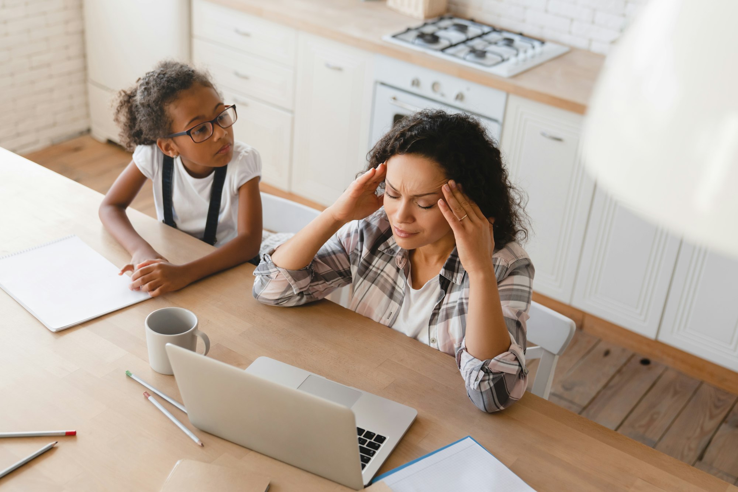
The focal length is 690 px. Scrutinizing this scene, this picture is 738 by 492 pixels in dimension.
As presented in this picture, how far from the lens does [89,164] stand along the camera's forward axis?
150 inches

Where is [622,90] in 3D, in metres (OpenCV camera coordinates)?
(0.14, -0.08, 0.37)

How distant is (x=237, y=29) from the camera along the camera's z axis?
331cm

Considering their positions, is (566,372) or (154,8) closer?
(566,372)

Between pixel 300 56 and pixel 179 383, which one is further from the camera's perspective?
pixel 300 56

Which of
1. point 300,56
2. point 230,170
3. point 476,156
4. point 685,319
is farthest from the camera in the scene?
point 300,56

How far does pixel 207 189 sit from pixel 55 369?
81cm

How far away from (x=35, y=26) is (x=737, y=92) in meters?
3.98

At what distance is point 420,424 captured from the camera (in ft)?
4.03

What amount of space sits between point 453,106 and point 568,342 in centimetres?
146

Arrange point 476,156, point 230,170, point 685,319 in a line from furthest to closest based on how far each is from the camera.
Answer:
1. point 685,319
2. point 230,170
3. point 476,156

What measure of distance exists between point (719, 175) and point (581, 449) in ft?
3.13

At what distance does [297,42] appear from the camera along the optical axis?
314 cm

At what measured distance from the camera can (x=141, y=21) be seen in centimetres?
353

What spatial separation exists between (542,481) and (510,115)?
1780mm

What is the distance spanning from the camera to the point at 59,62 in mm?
3814

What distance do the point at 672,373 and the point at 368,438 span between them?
1896 millimetres

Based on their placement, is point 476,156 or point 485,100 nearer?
point 476,156

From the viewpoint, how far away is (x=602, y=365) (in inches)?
105

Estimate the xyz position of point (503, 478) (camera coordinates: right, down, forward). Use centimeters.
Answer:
(22, 38, 112)

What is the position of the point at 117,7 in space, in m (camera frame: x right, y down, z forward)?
(-1.31, -1.25, 3.62)

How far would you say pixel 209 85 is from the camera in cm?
185

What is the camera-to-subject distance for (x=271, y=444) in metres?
1.11
